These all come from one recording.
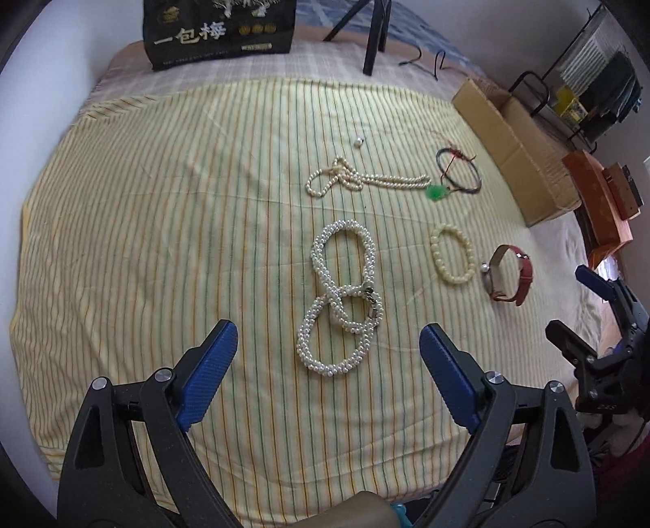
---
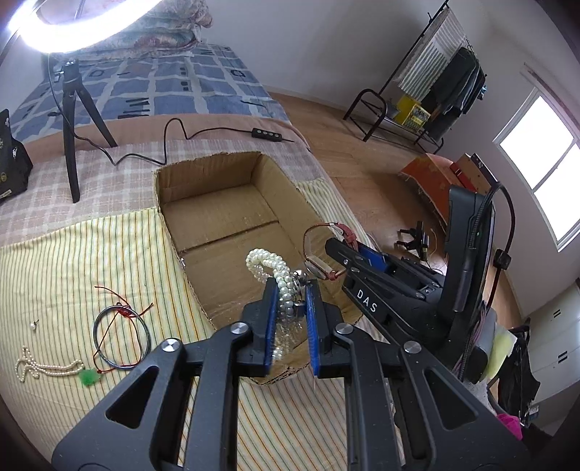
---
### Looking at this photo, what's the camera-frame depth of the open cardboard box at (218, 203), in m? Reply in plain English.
Looking through the camera, the open cardboard box at (218, 203) is about 0.303 m away.

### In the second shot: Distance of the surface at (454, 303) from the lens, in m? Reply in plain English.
Measured from the camera, the surface at (454, 303) is 0.093 m away.

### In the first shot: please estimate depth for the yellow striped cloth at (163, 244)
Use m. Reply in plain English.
The yellow striped cloth at (163, 244) appears at a camera distance of 0.171 m.

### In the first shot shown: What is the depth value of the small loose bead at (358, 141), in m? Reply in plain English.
The camera is separated from the small loose bead at (358, 141) by 0.245 m.

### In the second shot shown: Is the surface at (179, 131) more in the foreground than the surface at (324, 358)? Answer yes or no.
No.

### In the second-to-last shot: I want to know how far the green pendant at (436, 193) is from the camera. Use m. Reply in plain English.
The green pendant at (436, 193) lies at roughly 0.246 m from the camera.

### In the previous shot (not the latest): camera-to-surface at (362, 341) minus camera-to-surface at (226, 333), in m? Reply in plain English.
Relative to the camera, the surface at (362, 341) is deeper than the surface at (226, 333) by 0.079 m.

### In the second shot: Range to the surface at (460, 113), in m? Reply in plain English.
From the look of it, the surface at (460, 113) is 1.481 m from the camera.

